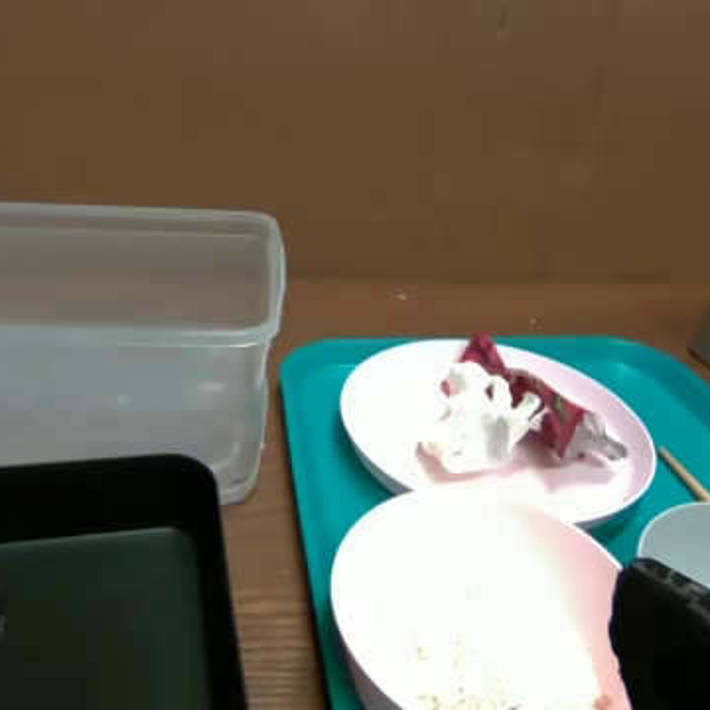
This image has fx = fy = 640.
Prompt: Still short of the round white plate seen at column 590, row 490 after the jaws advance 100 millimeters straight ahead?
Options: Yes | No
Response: Yes

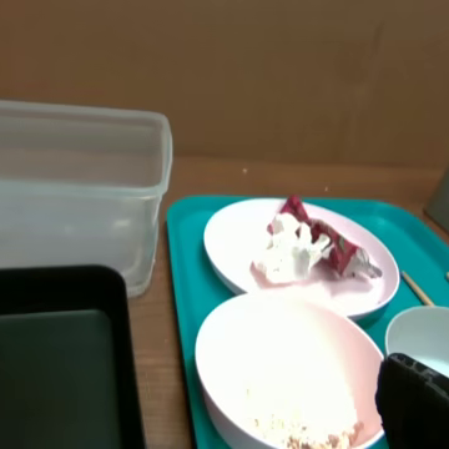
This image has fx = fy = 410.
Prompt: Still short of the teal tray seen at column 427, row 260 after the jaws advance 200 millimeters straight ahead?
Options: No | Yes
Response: Yes

